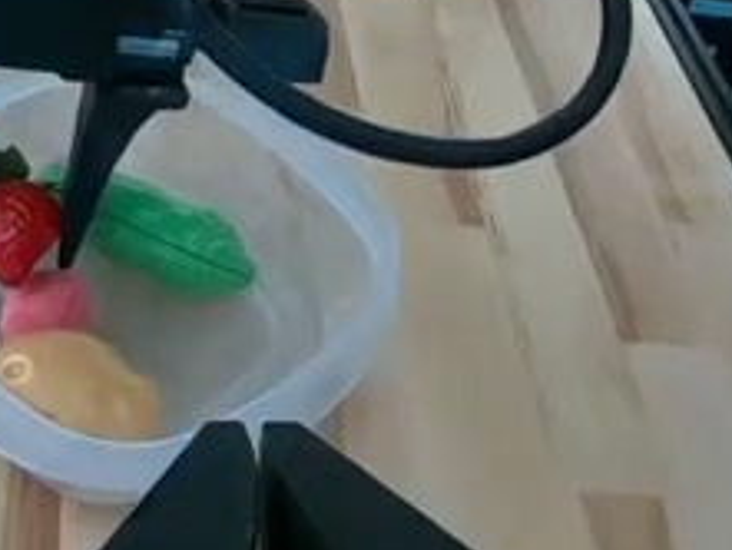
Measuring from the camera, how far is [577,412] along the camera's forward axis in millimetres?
424

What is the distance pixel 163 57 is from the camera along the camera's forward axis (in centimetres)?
29.9

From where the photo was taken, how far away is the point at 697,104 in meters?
0.583

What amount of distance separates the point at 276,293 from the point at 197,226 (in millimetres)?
47

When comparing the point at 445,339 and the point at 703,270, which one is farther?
the point at 703,270

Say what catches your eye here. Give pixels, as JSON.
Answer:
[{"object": "clear tupperware", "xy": [339, 299]}]

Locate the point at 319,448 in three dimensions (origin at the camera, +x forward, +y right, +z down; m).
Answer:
(0.098, -0.005, 0.016)

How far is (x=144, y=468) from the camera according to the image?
1.051 feet

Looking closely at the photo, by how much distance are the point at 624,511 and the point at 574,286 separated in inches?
4.14

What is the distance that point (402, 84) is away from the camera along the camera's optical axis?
0.529m

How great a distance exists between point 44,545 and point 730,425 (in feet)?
0.875

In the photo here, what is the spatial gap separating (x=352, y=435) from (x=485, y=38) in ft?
0.873

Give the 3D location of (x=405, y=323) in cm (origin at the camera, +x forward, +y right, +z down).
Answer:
(43.0, 1.3, 1.9)

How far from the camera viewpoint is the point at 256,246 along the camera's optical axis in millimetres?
429

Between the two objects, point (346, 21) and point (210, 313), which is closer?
point (210, 313)

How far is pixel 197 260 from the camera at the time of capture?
0.385m

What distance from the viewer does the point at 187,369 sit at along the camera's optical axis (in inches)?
15.03

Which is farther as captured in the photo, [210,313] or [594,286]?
[594,286]
